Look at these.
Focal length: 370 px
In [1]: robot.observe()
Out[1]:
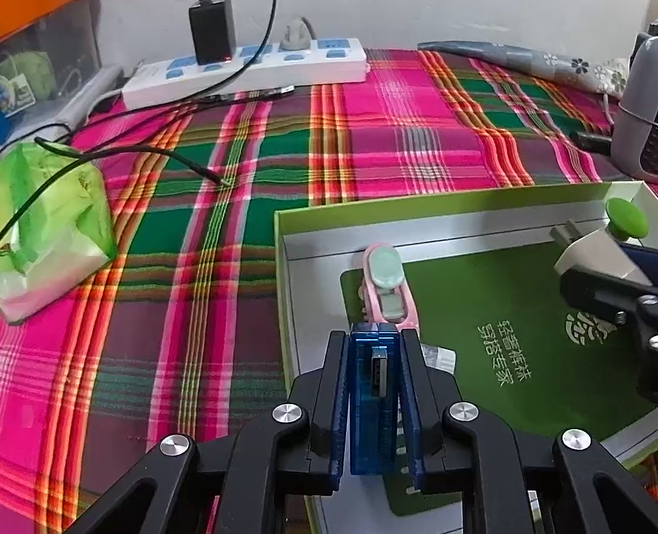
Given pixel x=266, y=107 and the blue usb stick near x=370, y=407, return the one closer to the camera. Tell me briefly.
Should be the blue usb stick near x=370, y=407.

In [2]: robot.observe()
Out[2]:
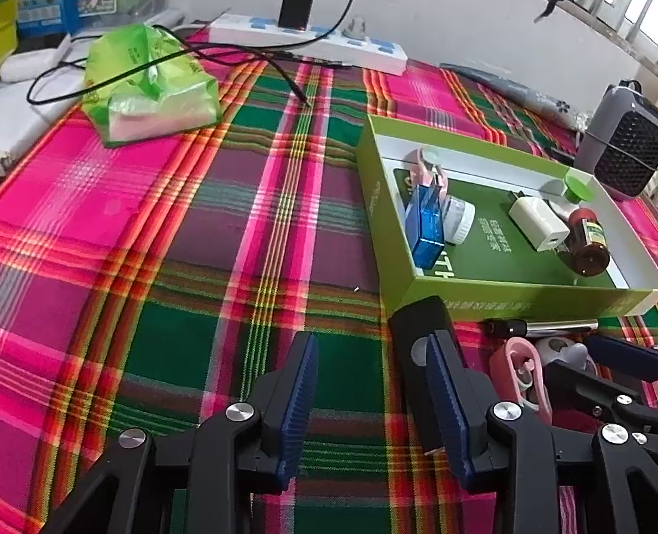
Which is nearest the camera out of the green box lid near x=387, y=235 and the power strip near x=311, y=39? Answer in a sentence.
The green box lid sits closer.

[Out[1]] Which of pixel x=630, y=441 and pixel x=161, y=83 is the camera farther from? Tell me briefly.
Pixel x=161, y=83, I'd say.

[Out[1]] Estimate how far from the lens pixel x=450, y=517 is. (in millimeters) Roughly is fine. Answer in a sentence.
Pixel x=450, y=517 sits about 110 millimetres away.

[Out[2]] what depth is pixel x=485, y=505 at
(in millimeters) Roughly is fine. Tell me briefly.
Roughly 122 millimetres from the viewpoint.

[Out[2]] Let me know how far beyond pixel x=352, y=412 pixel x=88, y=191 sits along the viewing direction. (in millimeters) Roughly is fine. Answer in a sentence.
That's about 44 millimetres.

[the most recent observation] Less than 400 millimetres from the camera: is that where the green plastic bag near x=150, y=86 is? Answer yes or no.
yes

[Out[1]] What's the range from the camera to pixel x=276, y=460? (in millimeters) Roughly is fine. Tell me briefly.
68 millimetres, roughly.

